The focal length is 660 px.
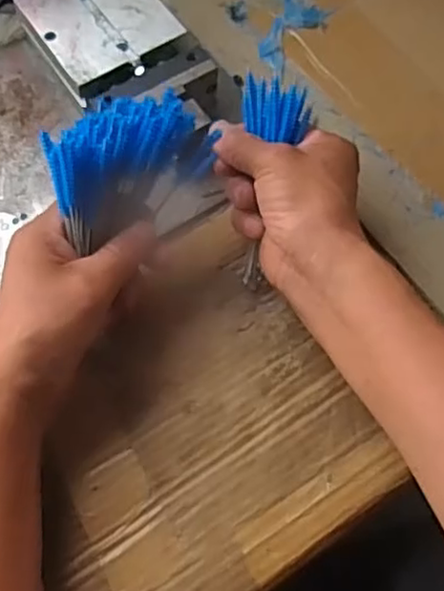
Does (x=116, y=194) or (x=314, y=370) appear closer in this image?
(x=116, y=194)

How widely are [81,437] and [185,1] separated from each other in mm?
381

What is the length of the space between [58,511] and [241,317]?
6.41 inches

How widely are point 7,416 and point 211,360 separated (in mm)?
138

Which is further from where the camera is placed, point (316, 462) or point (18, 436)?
point (316, 462)

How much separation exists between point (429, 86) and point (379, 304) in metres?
0.25

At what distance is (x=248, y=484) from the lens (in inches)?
15.94

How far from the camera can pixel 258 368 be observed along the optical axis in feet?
1.41

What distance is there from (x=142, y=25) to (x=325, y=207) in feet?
0.74

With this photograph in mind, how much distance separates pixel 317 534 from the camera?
0.40 metres

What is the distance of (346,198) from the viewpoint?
38.1cm

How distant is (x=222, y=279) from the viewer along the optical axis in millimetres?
448

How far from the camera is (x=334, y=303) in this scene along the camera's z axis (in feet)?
1.21

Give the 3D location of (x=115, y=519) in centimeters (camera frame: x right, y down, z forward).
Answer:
(-6.3, 13.0, 39.3)

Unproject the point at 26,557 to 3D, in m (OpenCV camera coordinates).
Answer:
(-0.101, 0.133, 0.344)

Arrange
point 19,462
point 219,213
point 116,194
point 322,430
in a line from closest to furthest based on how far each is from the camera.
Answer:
1. point 19,462
2. point 116,194
3. point 322,430
4. point 219,213

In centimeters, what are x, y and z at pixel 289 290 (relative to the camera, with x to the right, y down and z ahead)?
(3.9, -0.3, 38.8)

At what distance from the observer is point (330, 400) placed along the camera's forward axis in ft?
1.39

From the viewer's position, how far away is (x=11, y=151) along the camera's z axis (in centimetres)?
48.4

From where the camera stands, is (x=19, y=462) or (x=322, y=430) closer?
(x=19, y=462)

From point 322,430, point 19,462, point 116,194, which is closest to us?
point 19,462

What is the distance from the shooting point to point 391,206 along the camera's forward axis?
476mm

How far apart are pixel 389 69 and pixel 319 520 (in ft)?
1.14
